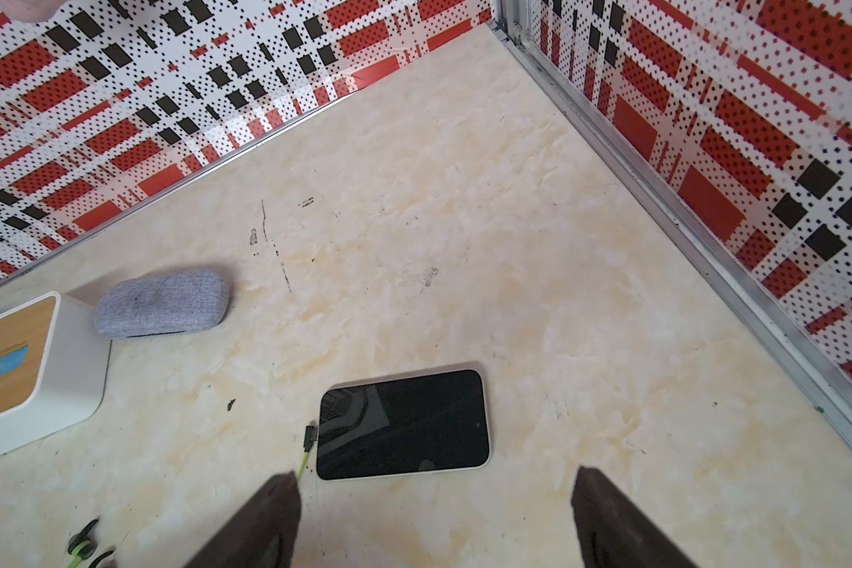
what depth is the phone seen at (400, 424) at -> 30.5 cm
